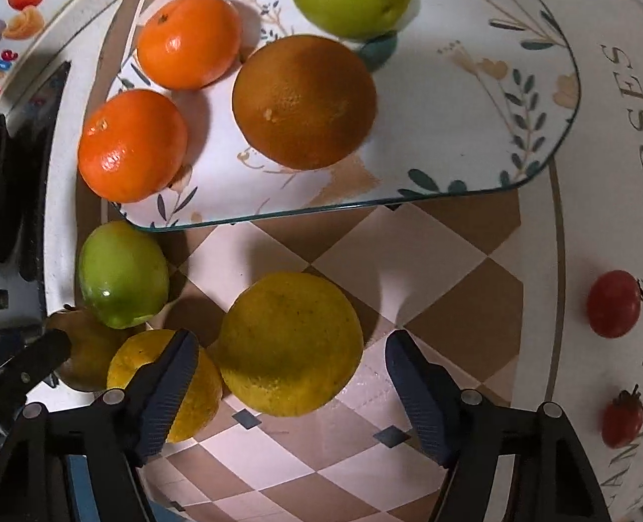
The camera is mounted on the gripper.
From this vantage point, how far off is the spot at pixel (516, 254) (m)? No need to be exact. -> approx. 0.12 m
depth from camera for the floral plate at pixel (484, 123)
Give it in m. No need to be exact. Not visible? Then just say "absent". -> approx. 0.11 m
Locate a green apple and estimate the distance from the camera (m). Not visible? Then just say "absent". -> (122, 274), 0.13 m
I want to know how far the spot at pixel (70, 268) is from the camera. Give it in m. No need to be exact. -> approx. 0.21 m
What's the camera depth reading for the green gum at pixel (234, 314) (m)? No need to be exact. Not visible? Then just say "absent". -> absent
